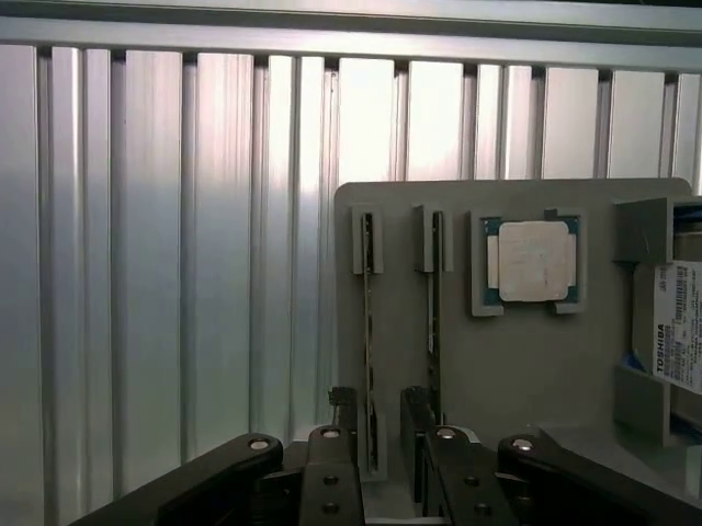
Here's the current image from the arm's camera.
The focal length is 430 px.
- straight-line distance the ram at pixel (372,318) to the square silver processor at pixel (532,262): 9.1 centimeters
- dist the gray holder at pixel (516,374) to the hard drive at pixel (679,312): 8.5 centimeters
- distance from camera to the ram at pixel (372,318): 23.9 centimeters
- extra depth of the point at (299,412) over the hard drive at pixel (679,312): 4.4 centimeters
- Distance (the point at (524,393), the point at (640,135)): 16.5 centimeters
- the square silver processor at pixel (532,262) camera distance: 22.9 centimeters
